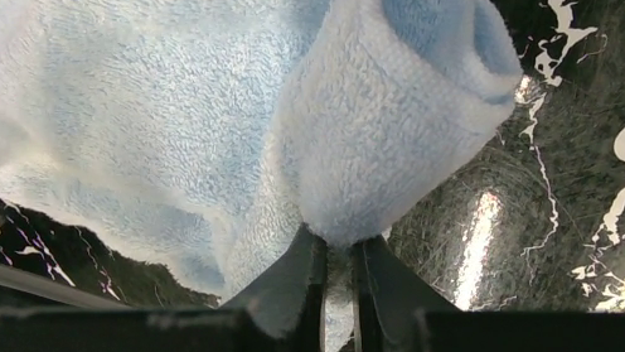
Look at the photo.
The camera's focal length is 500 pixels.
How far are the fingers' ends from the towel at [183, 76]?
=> 6.6 centimetres
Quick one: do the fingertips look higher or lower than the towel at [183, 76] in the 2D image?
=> lower
